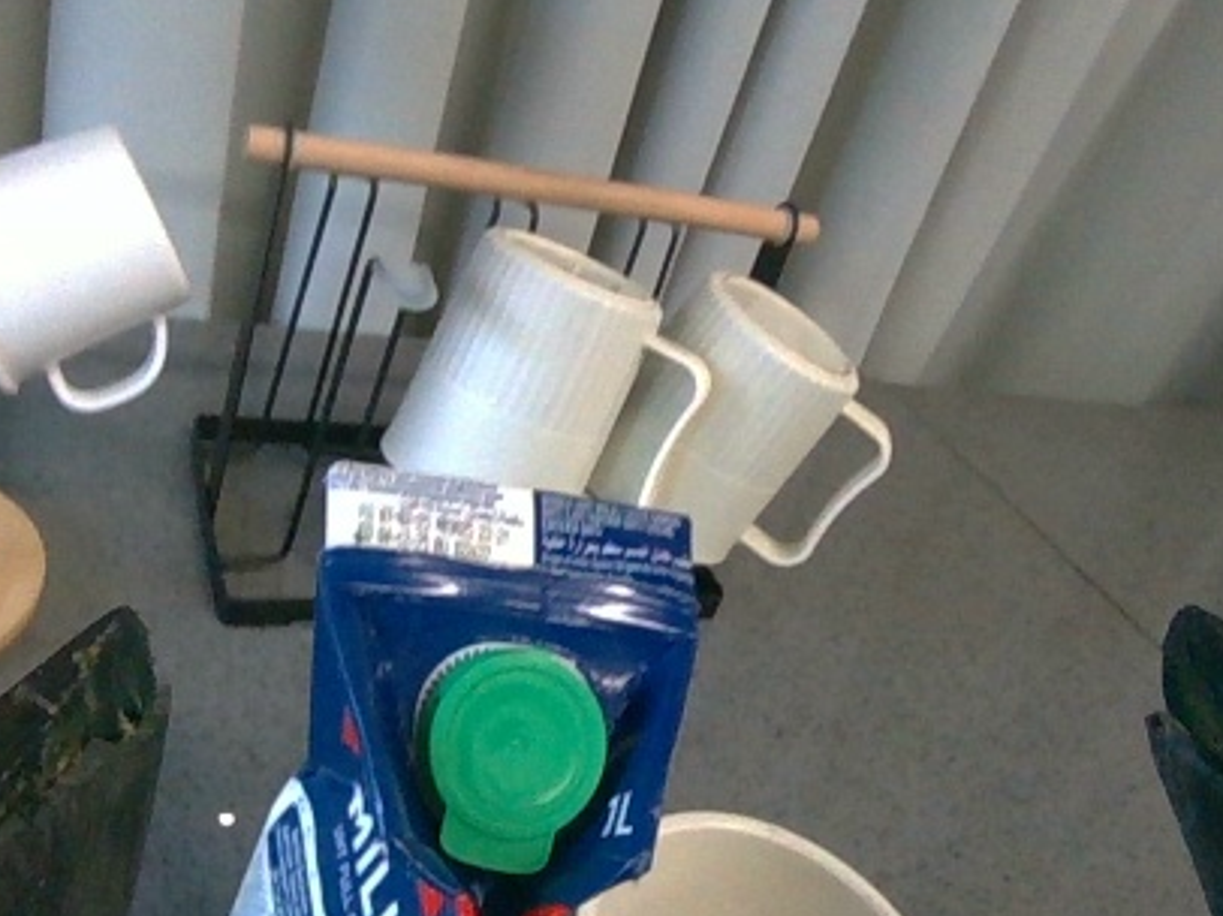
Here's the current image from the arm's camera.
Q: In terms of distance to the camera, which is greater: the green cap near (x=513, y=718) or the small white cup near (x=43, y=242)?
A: small white cup
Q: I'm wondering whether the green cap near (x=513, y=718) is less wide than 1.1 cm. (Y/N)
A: N
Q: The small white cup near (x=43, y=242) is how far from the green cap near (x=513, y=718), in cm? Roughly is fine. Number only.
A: 25
